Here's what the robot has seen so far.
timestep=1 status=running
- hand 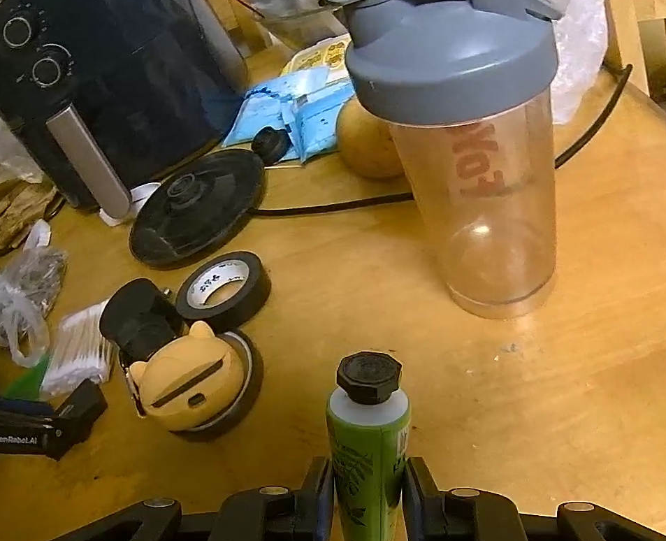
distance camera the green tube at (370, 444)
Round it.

4 inches

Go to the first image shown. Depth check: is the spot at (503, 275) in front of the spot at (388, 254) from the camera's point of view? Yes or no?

Yes

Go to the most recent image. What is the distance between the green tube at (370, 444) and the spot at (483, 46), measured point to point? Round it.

5 inches

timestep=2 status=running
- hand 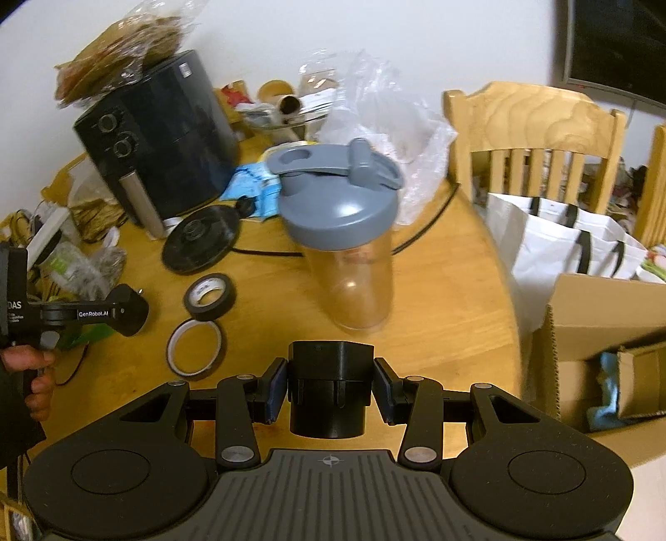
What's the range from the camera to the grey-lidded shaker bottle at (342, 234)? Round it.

8 inches

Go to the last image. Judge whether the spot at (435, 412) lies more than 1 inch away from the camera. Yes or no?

Yes

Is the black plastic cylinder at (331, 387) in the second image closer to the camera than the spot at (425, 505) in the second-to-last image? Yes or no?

No

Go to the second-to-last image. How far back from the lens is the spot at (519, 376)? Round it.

10 inches

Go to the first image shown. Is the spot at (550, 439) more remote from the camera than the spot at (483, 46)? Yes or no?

Yes

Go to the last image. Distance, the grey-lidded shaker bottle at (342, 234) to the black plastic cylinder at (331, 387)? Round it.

4 inches

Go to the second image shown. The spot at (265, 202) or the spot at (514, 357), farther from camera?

The spot at (265, 202)

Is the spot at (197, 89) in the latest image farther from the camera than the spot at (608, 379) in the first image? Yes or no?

Yes

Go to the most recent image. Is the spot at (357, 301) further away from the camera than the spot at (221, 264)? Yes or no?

No

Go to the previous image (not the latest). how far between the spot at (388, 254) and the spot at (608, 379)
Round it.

6 inches

